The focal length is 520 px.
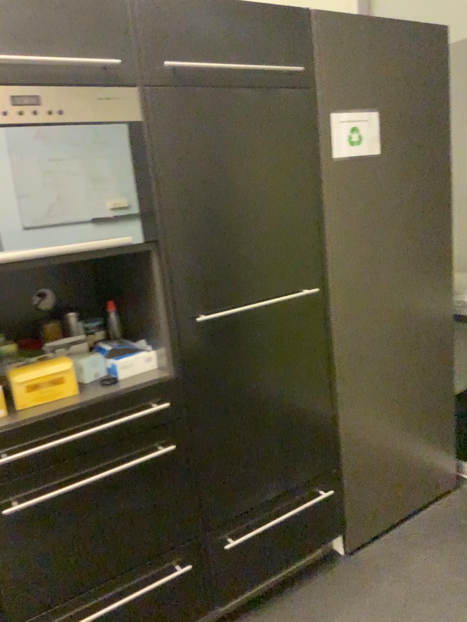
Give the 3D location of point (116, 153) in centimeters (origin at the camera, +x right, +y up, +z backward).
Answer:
(-29, 37, -129)

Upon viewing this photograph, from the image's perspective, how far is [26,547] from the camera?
1.29 metres

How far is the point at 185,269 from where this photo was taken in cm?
144

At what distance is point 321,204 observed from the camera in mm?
1677

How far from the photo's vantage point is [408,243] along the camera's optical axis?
1939 mm

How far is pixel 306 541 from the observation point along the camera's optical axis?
1837mm

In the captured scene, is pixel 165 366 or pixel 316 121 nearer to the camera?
pixel 165 366

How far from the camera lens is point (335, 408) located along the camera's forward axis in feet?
6.02

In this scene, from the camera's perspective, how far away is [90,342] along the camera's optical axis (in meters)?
1.61

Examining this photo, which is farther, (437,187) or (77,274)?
(437,187)

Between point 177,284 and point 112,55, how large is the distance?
0.59 metres

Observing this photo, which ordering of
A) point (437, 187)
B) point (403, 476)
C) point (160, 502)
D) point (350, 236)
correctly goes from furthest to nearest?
point (403, 476), point (437, 187), point (350, 236), point (160, 502)

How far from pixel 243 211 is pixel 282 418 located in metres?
0.68

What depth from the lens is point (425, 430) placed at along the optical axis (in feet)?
7.02

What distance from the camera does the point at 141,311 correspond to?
5.25 feet

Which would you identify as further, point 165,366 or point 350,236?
point 350,236

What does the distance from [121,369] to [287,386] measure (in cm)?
55

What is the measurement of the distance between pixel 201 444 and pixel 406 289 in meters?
0.98

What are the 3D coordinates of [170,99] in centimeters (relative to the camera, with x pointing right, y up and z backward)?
(-16, 53, -135)

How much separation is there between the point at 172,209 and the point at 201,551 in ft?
3.35

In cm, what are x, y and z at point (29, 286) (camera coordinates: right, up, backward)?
(-68, 6, -175)

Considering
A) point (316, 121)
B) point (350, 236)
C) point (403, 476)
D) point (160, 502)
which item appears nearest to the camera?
point (160, 502)

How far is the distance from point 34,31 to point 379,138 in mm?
1131
